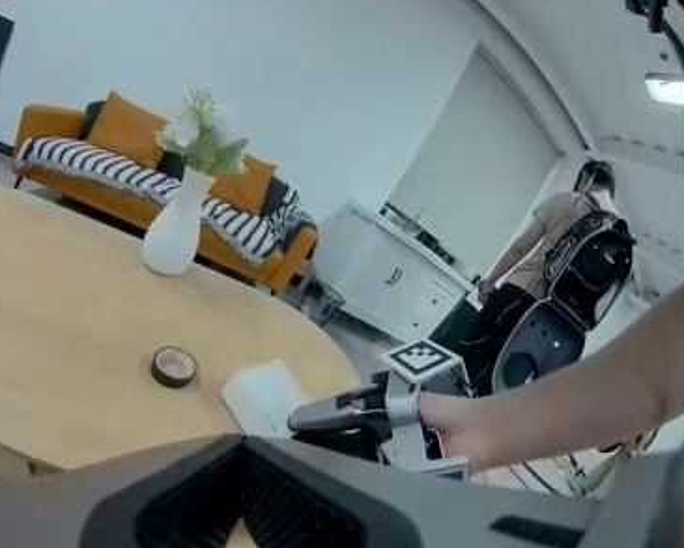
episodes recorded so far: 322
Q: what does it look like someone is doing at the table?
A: someone seems to be using a hand-held gripper to grab or move a white item.
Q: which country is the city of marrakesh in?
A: morocco
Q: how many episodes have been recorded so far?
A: 322 episodes
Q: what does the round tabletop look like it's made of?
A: it looks like light-coloured wood.
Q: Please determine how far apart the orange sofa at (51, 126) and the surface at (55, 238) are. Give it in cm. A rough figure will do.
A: 137
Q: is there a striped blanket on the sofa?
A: yes, a black and white striped one is draped over it.
